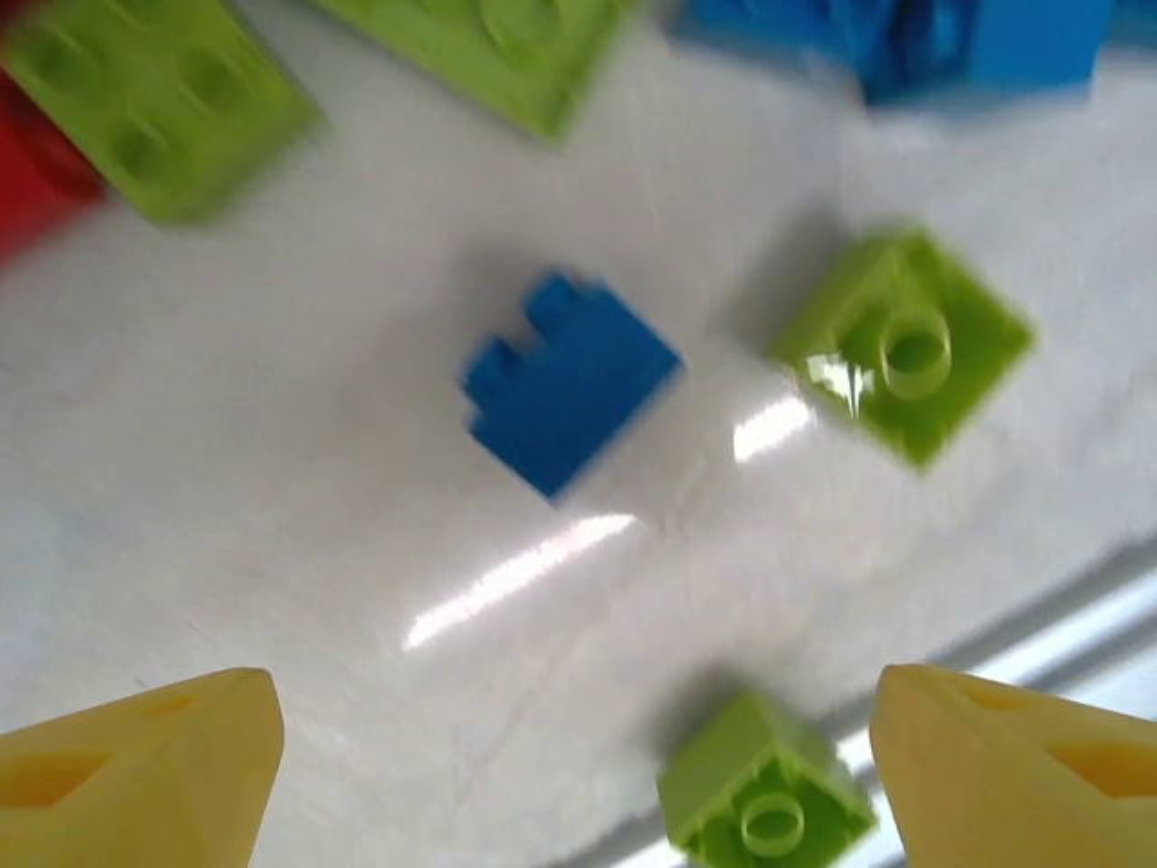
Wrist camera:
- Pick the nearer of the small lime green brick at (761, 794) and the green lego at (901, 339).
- the green lego
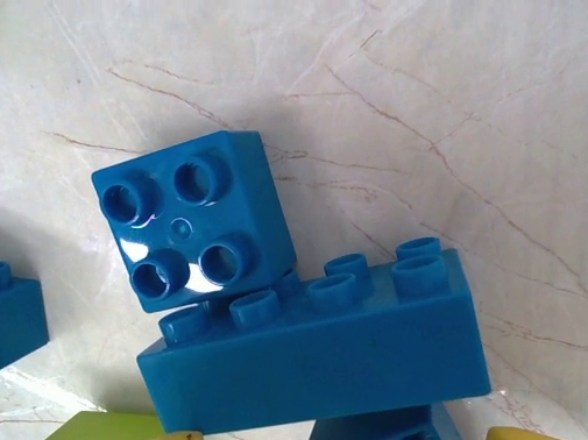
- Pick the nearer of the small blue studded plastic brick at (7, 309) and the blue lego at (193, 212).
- the blue lego
